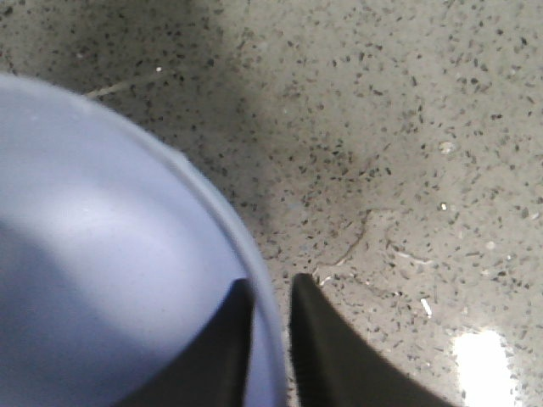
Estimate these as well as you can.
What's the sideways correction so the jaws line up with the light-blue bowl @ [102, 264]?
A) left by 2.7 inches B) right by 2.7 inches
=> A) left by 2.7 inches
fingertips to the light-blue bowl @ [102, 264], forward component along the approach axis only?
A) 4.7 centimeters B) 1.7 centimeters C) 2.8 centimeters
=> A) 4.7 centimeters
